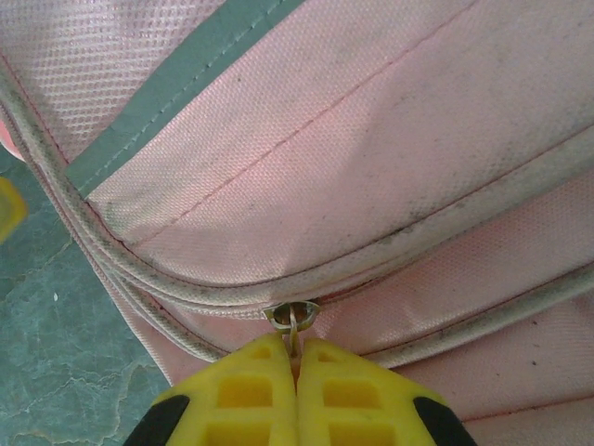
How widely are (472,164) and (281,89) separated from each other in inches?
1.64

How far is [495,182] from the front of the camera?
0.236ft

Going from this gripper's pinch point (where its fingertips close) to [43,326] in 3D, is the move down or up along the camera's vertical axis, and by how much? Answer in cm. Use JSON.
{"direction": "down", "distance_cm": 3.5}

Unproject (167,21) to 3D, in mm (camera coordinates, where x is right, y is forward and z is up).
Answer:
(-30, 81, 44)

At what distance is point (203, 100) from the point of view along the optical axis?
78mm

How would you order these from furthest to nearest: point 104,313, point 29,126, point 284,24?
point 104,313 → point 29,126 → point 284,24

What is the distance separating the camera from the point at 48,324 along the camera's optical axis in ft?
0.772

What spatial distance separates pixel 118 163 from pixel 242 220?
3.4 cm

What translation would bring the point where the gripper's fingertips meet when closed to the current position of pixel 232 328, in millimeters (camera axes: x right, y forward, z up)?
(-20, 10, 4)

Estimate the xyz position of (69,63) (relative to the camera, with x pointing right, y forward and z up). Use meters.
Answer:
(-0.059, 0.091, 0.040)

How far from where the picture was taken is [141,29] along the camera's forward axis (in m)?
0.083

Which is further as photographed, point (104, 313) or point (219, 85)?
point (104, 313)

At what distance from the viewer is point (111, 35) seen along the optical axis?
0.284ft

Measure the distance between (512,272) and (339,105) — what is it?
59 millimetres

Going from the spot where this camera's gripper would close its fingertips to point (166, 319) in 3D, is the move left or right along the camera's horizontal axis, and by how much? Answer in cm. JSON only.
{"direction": "left", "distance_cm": 4.0}

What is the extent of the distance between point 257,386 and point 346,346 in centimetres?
3.5

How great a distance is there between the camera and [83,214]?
0.095 metres

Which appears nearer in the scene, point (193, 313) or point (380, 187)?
point (380, 187)

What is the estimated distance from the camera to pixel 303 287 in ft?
0.274

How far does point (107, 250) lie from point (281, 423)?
0.219 ft

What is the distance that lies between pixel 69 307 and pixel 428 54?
0.250 m

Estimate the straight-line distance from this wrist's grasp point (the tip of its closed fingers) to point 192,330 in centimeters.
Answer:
3.6

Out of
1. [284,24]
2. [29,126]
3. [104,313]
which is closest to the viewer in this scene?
[284,24]

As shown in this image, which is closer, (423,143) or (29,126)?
(423,143)

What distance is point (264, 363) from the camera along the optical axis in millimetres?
75

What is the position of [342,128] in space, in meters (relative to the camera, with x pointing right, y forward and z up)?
(0.009, 0.075, 0.019)

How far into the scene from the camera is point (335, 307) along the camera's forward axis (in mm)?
96
